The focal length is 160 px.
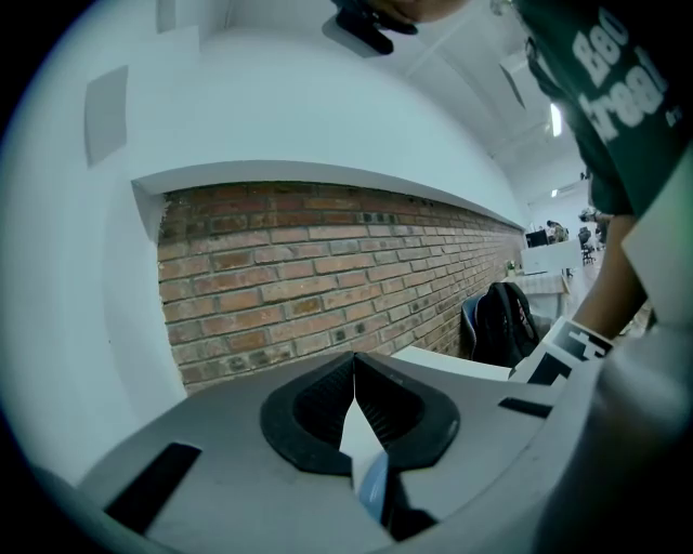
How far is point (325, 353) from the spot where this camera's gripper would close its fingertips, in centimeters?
43.6

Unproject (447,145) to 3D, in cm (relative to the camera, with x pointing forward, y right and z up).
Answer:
(89.6, 72.7, 95.1)

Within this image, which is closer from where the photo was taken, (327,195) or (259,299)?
(259,299)

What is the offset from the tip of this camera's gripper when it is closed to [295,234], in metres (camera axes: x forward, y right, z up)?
(0.402, -0.180, 0.189)

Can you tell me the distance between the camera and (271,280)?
18.03 inches

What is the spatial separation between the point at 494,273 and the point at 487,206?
24.90 inches

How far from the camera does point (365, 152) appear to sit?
1.649ft

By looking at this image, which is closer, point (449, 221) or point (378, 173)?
point (378, 173)

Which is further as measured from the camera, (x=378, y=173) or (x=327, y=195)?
(x=327, y=195)

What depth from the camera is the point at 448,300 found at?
2.711ft

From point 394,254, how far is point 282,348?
0.556 metres

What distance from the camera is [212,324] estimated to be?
0.367m

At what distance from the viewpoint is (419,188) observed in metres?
0.677

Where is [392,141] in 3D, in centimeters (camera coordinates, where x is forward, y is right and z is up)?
(58.7, 19.5, 59.1)

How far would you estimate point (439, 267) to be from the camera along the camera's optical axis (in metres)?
0.821

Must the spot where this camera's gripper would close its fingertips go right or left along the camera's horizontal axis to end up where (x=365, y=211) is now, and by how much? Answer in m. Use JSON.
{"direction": "right", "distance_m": 0.065}

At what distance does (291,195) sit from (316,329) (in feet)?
1.512

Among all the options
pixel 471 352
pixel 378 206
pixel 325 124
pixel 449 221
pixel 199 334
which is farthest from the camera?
pixel 449 221

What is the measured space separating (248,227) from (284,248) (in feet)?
0.424

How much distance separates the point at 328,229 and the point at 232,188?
0.357m

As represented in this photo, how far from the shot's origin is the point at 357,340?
21.64 inches

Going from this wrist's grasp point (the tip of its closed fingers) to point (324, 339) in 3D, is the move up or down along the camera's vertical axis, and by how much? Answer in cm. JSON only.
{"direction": "down", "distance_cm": 14.9}

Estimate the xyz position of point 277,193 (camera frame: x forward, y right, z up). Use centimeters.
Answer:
(50.0, -23.9, 28.2)

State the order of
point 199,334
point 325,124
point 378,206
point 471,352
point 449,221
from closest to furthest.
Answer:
point 199,334
point 325,124
point 378,206
point 471,352
point 449,221

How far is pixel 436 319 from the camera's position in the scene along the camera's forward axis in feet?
2.482

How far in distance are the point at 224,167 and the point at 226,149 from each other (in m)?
0.047

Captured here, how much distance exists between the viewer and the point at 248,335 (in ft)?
1.326
